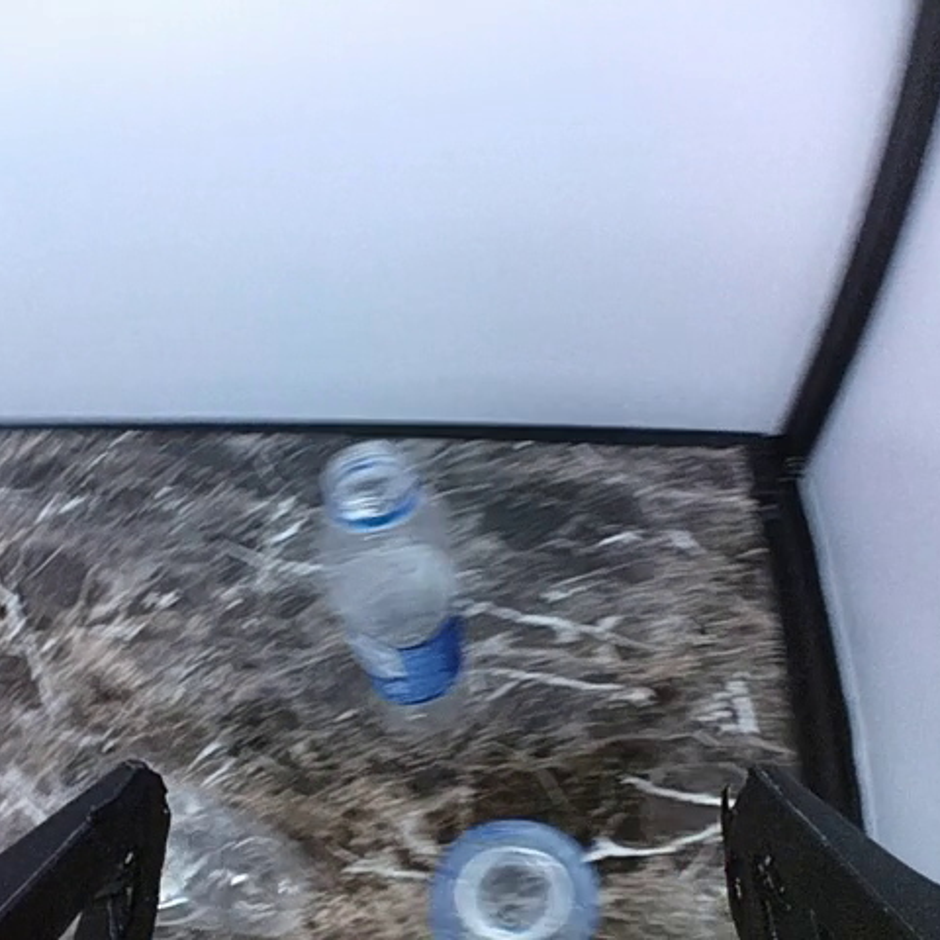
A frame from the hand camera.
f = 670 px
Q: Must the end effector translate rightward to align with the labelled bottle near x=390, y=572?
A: no
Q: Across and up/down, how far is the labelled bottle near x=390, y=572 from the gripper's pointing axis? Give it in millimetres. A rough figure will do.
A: 24 left, 63 down
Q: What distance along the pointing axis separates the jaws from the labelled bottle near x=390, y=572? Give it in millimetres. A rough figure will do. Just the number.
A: 159
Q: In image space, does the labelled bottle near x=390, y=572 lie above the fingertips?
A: yes
